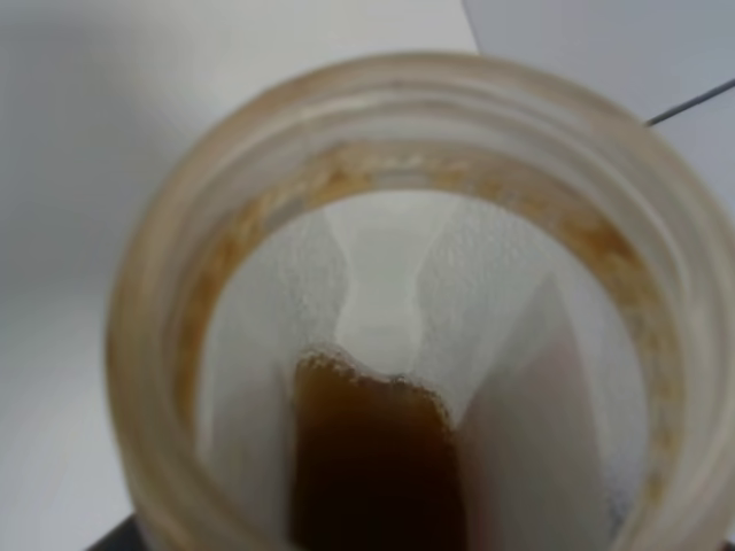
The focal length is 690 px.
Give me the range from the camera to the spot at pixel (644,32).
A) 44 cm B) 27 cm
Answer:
A
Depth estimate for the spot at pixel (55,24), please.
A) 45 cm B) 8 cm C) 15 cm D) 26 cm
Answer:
D
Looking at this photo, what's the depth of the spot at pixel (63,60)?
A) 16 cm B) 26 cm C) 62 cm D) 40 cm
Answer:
B
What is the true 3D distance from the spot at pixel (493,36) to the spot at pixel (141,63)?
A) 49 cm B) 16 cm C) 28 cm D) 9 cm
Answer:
C
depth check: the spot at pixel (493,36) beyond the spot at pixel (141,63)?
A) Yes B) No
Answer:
A
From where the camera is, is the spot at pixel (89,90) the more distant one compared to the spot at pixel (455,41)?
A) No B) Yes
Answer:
A
